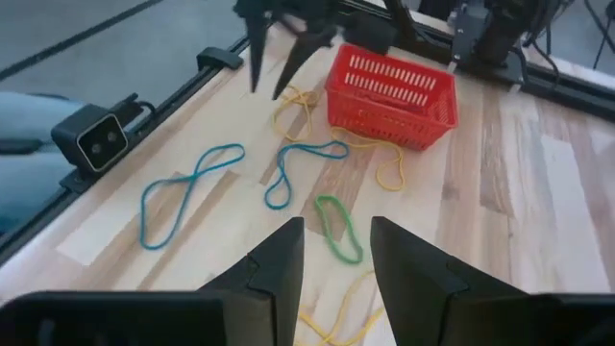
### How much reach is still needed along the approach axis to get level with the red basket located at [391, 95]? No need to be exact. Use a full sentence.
The forward distance from the fingertips along the gripper's axis to the red basket located at [391, 95] is 36 cm.

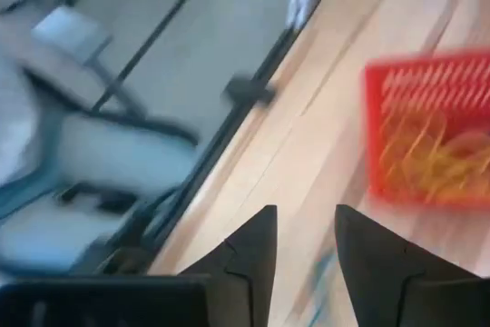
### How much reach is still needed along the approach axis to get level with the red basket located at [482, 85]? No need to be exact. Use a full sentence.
The forward distance from the fingertips along the gripper's axis to the red basket located at [482, 85] is 14 cm.

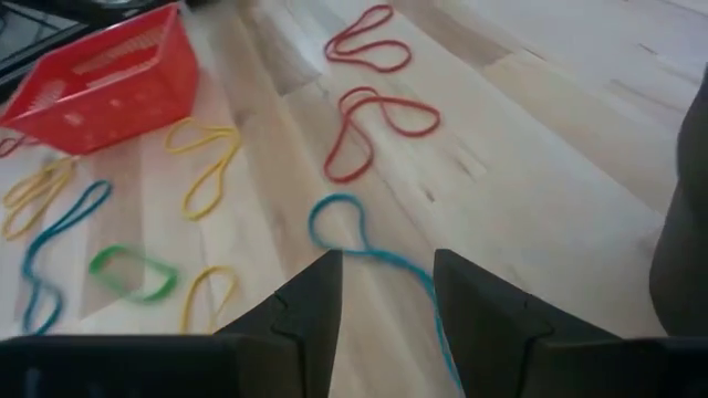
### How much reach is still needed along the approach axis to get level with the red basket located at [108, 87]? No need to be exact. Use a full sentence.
The forward distance from the fingertips along the gripper's axis to the red basket located at [108, 87] is 20 cm.

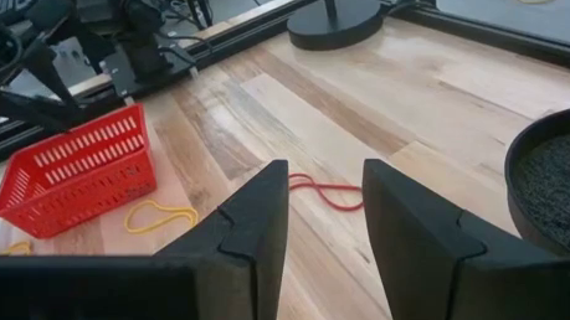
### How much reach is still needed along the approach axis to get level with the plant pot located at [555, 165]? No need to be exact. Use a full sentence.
The forward distance from the fingertips along the gripper's axis to the plant pot located at [555, 165] is 10 cm.

